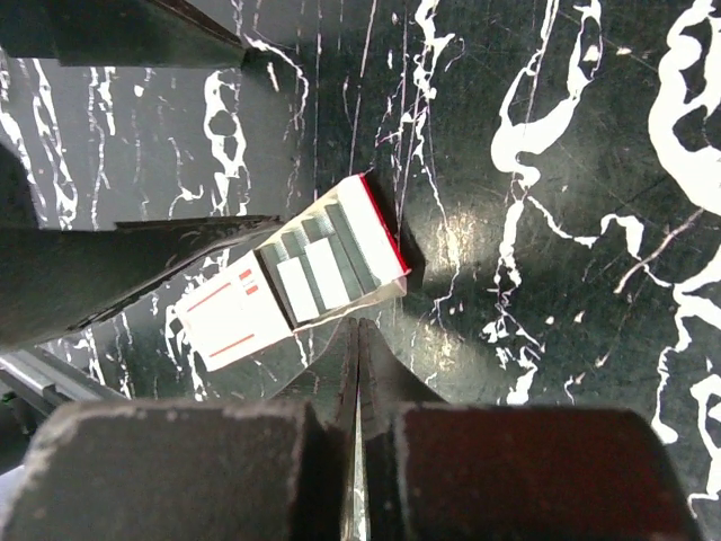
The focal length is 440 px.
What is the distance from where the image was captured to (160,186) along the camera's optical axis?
22.6cm

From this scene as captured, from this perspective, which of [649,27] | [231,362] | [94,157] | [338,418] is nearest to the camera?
[338,418]

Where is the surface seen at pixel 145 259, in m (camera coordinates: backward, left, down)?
(-0.113, 0.056, -0.004)

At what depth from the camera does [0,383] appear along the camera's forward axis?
0.404m

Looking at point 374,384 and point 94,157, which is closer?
point 374,384

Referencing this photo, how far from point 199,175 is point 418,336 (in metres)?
0.127

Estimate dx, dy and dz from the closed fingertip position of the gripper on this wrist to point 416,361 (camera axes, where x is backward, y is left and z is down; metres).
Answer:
(-0.016, -0.021, 0.013)

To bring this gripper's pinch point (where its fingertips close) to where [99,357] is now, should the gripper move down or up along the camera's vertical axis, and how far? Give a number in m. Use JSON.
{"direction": "down", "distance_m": 0.039}

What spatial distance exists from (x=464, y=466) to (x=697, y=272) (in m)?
0.113

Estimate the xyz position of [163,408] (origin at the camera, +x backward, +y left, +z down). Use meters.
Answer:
(-0.035, 0.016, 0.011)

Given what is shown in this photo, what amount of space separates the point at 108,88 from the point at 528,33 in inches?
8.42

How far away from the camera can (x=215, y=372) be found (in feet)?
0.776

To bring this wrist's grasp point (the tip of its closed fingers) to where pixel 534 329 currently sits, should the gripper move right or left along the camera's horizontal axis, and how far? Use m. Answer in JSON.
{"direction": "right", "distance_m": 0.055}

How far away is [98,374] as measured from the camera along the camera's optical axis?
12.54 inches

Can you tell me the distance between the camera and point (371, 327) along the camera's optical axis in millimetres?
135

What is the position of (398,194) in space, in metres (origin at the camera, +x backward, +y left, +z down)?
(-0.153, -0.011, -0.028)

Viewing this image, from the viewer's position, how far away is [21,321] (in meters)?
0.072

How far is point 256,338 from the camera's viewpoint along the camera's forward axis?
0.194m

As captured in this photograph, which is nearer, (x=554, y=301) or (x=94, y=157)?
(x=554, y=301)

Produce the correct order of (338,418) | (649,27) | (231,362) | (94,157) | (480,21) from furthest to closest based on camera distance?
1. (94,157)
2. (231,362)
3. (480,21)
4. (649,27)
5. (338,418)

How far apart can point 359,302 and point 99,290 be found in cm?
9.3

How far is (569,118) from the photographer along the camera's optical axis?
119 millimetres

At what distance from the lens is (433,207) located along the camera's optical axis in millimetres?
147

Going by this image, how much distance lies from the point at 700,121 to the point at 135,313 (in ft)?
0.924

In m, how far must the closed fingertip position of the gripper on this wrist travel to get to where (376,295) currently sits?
0.022

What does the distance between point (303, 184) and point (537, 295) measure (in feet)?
0.317

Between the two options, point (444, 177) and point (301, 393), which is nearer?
point (301, 393)
